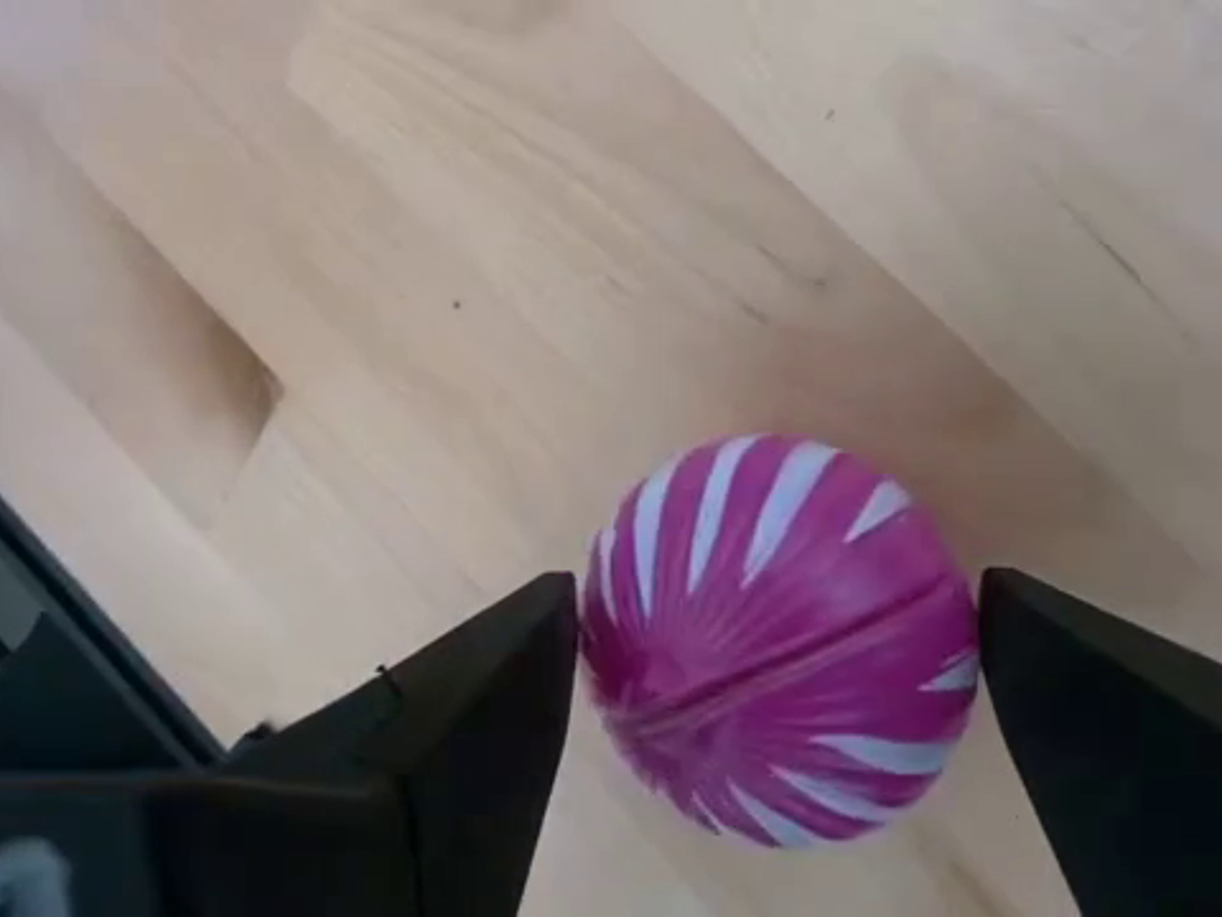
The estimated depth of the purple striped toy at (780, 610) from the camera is 9.5 centimetres.
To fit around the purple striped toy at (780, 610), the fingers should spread 5.0 centimetres.
